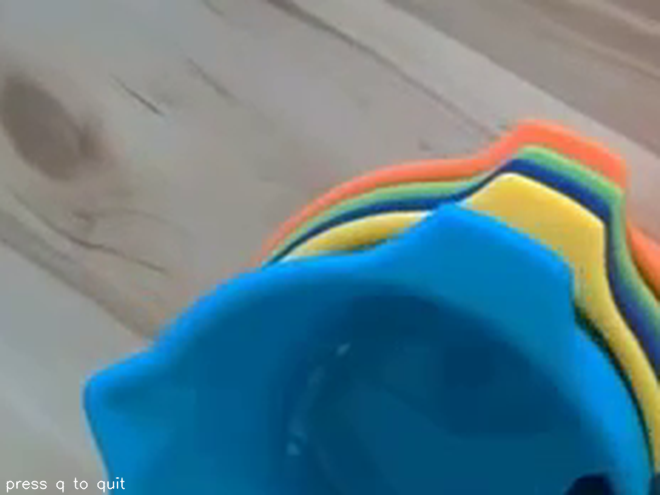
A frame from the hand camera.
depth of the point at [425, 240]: 113 millimetres
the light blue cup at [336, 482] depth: 132 millimetres
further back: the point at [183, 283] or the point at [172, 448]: the point at [183, 283]
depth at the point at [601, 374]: 107 millimetres
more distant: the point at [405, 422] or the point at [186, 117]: the point at [186, 117]
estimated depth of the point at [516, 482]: 121 millimetres
